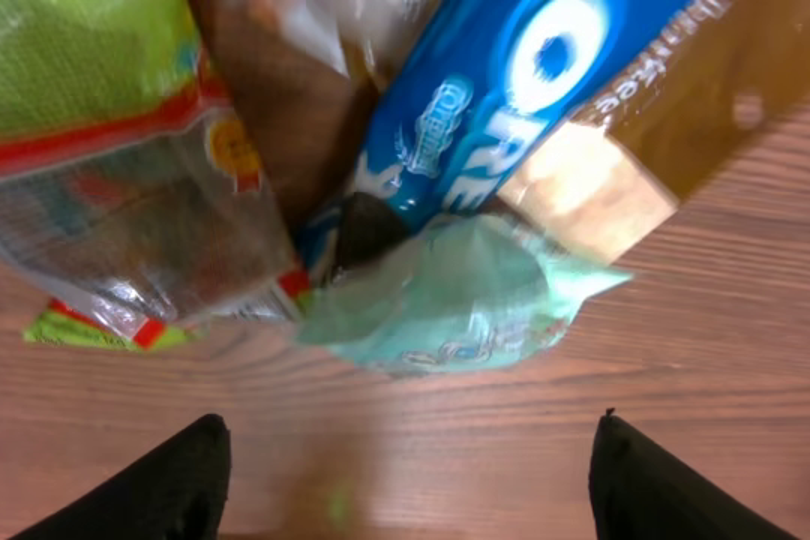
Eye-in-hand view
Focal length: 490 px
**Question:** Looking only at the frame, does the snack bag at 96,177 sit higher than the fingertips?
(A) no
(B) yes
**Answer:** (B) yes

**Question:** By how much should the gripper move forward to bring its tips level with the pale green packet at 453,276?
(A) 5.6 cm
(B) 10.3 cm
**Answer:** (A) 5.6 cm

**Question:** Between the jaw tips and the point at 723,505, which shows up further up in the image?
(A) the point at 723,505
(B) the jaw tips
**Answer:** (B) the jaw tips

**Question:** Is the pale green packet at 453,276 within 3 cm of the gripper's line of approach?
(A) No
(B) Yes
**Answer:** (B) Yes

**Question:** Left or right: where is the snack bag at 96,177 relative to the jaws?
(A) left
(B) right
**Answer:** (A) left

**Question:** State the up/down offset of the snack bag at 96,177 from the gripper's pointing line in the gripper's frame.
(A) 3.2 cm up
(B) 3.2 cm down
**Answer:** (A) 3.2 cm up

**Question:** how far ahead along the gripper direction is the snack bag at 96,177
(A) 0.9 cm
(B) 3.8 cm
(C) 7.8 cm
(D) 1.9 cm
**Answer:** (C) 7.8 cm

